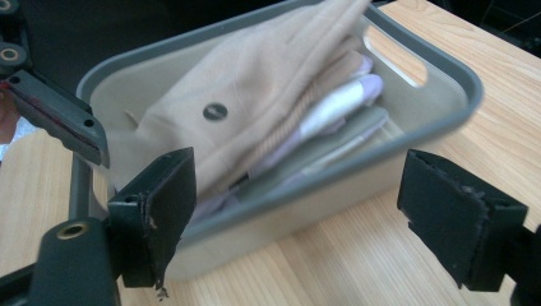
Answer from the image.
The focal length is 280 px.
camera to pixel (x=364, y=172) longer than camera to pixel (x=540, y=172)? Reply YES or NO.
NO.

What's nearer the camera in this picture, pixel (x=323, y=270) or pixel (x=126, y=68)?
The closer one is pixel (x=323, y=270).

Estimate the camera's range to pixel (x=412, y=260). Answer in inches.
Pixel (x=412, y=260) sits about 7.9 inches away.

Tell me the distance between the camera and pixel (x=207, y=184). Answer in inches.
It's roughly 7.0 inches from the lens.

I want to know how far pixel (x=286, y=97) is from the camera. Answer in inches.
Around 7.9 inches.

